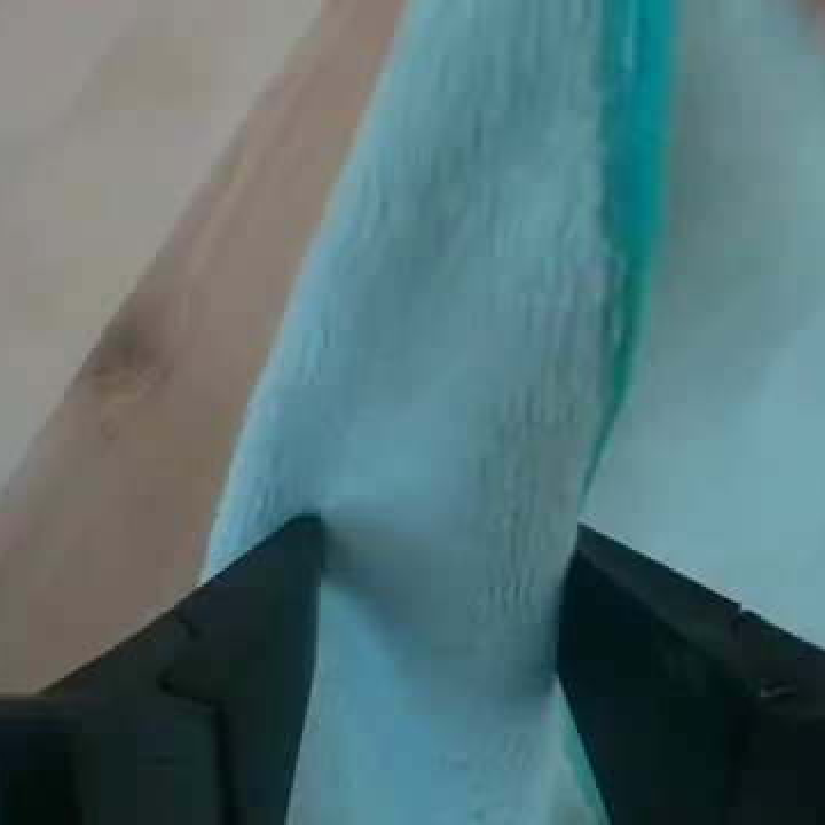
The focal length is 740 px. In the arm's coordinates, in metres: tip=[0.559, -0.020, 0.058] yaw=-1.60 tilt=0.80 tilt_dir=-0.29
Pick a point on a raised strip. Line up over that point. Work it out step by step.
Raised strip: at (450, 413)
Going straight down, the gripper lands at: (433, 542)
Gap right in the image ≈ -0.002 m
Gap up in the image ≈ 0.014 m
Image right, in the arm's axes = (cos(yaw), sin(yaw)) = (cos(-1.60), sin(-1.60)) = (-0.029, -1.000)
Image up, in the arm's axes = (-sin(yaw), cos(yaw)) = (1.000, -0.029)
Move = gap right · image right + gap up · image up = -0.002 · (-0.029, -1.000) + 0.014 · (1.000, -0.029) = (0.014, 0.002) m
Target = tip + move = (0.559, -0.020) + (0.014, 0.002) = (0.573, -0.018) m
Distance to move = √(0.014² + 0.002²) = 0.014 m
Lined up before the move (within 0.02 m)? 0.014 < 0.02, so yes
